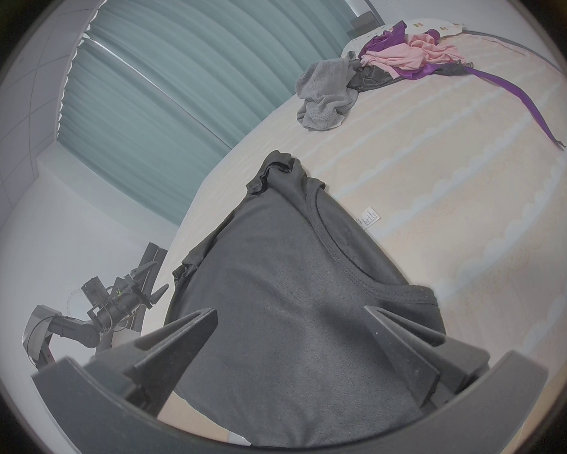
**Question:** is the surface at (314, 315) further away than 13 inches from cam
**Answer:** no

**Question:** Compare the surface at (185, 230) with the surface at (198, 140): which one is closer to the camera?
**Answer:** surface at (185, 230)

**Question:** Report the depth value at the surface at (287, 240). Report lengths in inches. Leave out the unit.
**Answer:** 8.6

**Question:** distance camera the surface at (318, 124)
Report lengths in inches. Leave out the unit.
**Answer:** 12.1

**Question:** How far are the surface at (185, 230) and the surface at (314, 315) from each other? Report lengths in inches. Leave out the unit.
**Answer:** 32.5

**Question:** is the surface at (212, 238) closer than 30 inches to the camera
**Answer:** yes

